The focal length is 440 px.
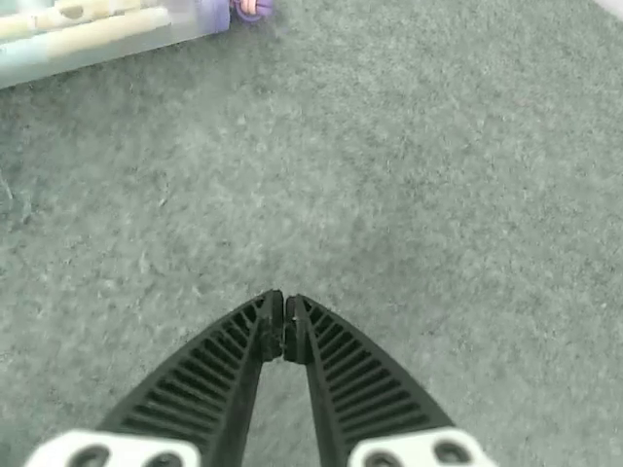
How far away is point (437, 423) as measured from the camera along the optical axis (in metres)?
0.078

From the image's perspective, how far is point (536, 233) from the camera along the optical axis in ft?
1.256

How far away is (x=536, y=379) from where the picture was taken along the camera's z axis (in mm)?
366

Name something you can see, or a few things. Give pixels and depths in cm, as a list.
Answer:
- pouch (89, 29): 26.8 cm

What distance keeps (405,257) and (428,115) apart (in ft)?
0.391

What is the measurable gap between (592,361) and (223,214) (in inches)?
13.46

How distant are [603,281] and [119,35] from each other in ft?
1.438

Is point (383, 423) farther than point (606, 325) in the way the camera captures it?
No

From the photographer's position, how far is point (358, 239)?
1.075ft

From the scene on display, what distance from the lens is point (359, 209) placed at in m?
0.330

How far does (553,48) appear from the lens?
1.353ft

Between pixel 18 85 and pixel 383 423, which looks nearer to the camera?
pixel 383 423

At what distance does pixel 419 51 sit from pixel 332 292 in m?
0.210

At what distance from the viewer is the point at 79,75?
0.277 metres

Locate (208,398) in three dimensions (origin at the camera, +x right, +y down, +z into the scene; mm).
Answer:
(-21, 31, 83)

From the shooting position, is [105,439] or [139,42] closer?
[105,439]

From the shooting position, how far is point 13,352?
25.0 centimetres

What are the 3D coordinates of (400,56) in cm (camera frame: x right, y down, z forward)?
(6.4, -14.3, 35.5)
